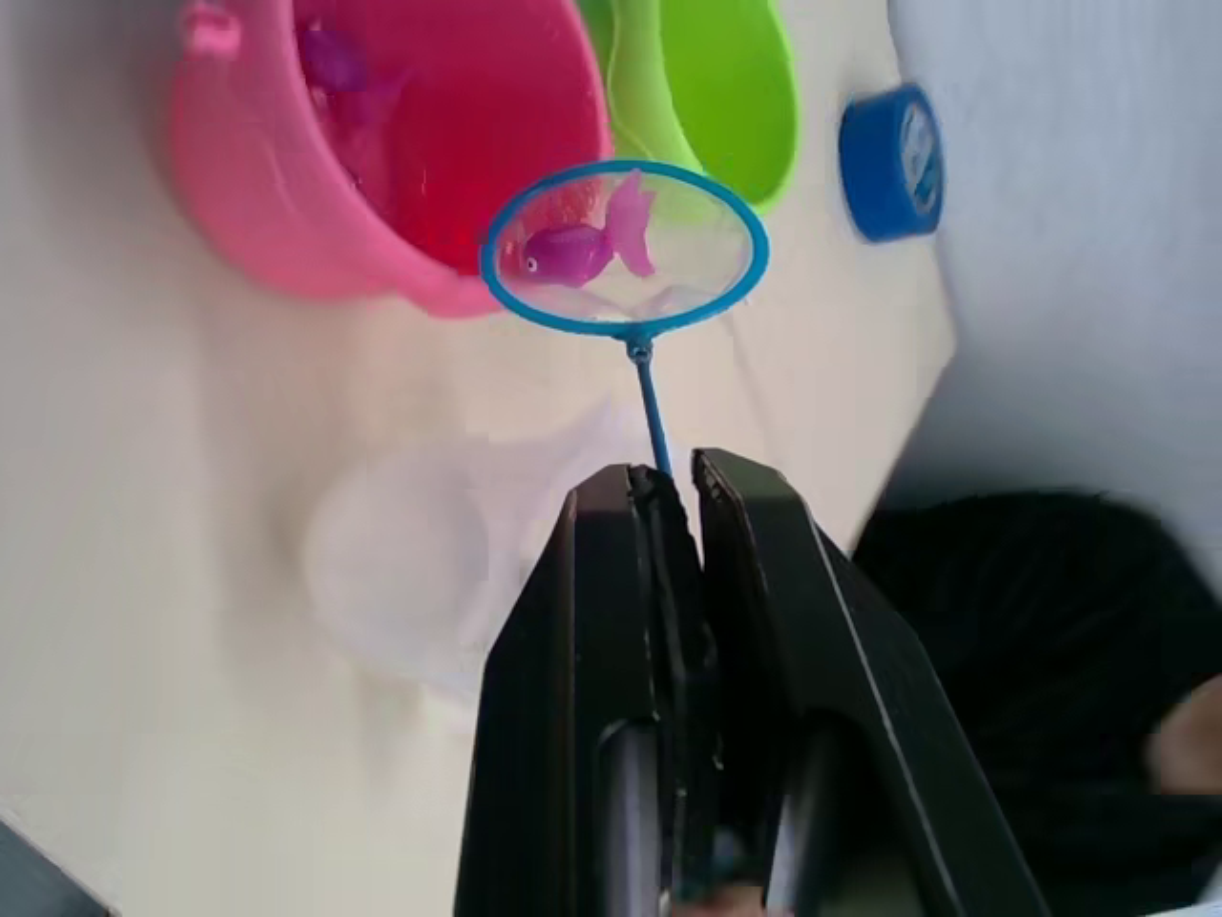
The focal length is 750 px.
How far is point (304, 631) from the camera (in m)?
0.24
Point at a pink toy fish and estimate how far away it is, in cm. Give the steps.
Location: (566, 256)
Endpoints: (548, 282), (648, 219)
Size in pixels = √((648 - 548)² + (282 - 219)²) = 118 px
Real size ≈ 3.2 cm
Depth = focal length × real size / size in pixels = 750 × 3.2 / 118 = 20.3 cm
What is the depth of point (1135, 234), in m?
0.67
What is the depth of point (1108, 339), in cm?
76.1
